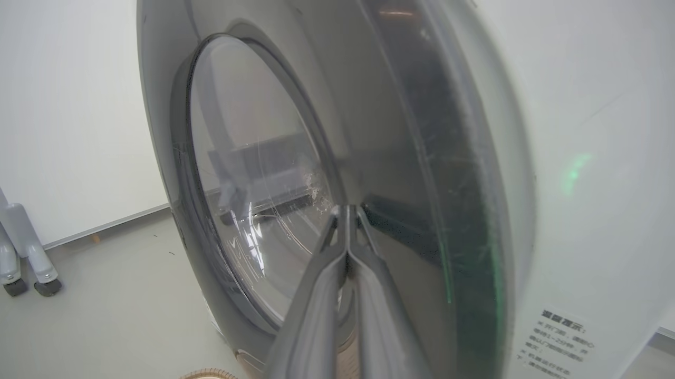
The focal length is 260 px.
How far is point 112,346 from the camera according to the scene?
1.907ft

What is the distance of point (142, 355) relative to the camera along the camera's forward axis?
0.56 meters

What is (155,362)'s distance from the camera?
0.55 m

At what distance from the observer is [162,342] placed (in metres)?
0.59

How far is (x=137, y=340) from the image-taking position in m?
0.60

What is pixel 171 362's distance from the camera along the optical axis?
1.808 ft

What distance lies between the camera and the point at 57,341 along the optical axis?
59.7 cm

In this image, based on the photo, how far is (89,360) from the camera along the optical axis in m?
0.55

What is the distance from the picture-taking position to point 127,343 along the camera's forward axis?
1.938 ft
